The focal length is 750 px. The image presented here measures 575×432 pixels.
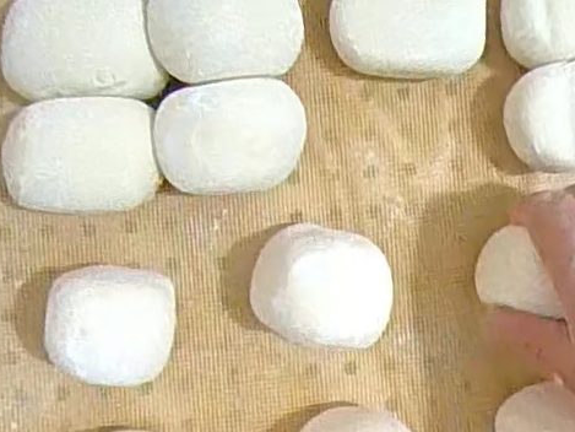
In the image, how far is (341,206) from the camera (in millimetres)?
384

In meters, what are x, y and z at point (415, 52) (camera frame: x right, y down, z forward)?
(0.060, -0.078, 0.359)

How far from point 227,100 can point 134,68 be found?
0.169ft

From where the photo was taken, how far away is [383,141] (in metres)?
0.385

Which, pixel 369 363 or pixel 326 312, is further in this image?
pixel 369 363

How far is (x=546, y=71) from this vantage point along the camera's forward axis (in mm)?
360

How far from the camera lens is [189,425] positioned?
14.66 inches

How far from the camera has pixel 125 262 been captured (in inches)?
14.72

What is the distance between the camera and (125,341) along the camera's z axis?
0.323 meters

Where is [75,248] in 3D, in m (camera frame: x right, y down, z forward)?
(-0.105, 0.016, 0.372)

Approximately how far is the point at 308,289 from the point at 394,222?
0.081 meters

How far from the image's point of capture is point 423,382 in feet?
1.265

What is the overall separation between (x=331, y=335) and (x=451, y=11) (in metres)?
0.161

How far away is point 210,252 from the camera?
0.376m

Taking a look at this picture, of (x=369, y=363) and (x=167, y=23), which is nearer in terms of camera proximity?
(x=167, y=23)

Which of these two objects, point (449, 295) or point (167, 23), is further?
point (449, 295)

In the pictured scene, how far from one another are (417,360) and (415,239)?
61mm

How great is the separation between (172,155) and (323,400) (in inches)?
5.82

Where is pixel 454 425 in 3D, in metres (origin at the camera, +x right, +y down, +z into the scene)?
(0.085, 0.107, 0.386)

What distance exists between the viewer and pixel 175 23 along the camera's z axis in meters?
0.330

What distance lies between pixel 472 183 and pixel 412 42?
3.21 inches
